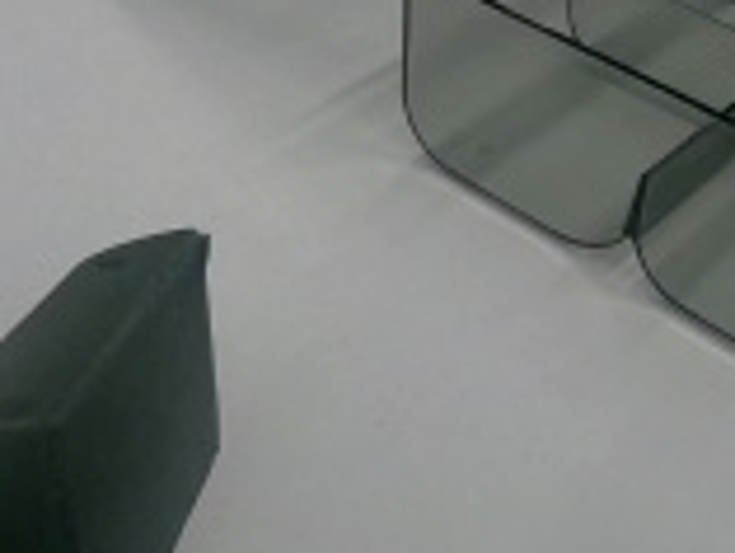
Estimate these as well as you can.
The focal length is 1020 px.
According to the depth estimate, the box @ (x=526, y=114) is 7.8 inches from the camera.
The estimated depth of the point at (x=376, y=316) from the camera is 7.6 inches.
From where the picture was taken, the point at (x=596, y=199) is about 7.7 inches away.
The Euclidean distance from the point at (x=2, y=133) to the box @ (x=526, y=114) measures 4.6 inches.
